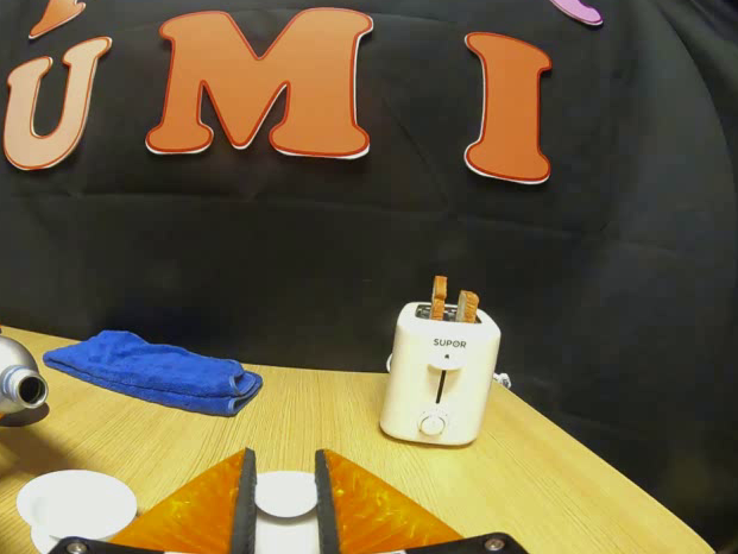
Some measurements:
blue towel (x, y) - (158, 373)
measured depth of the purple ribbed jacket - No purple ribbed jacket visible
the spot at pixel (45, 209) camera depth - 48.0 cm
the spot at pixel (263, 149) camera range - 50.3 cm
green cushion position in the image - Not in frame
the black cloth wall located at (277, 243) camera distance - 54.3 cm
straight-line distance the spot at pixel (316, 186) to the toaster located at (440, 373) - 33.5 cm
